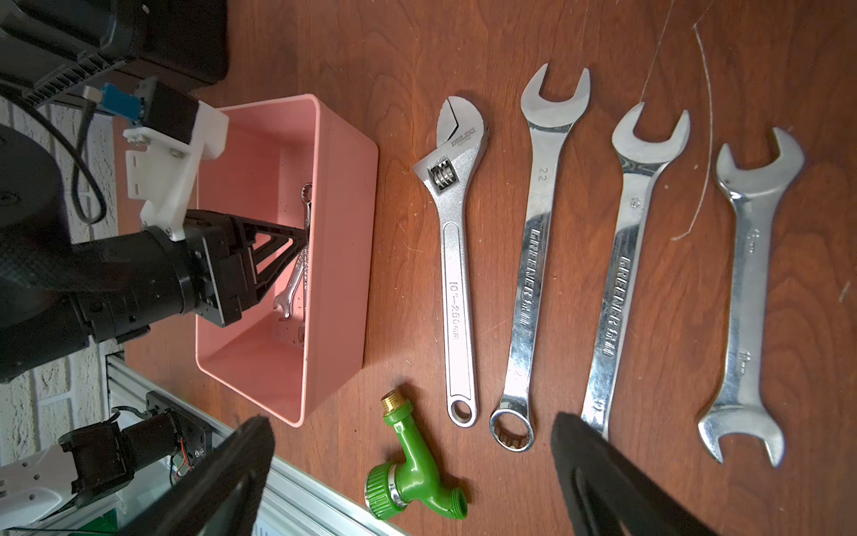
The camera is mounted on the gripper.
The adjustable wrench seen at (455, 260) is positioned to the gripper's right.
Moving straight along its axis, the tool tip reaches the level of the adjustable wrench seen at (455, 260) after 0.152 m.
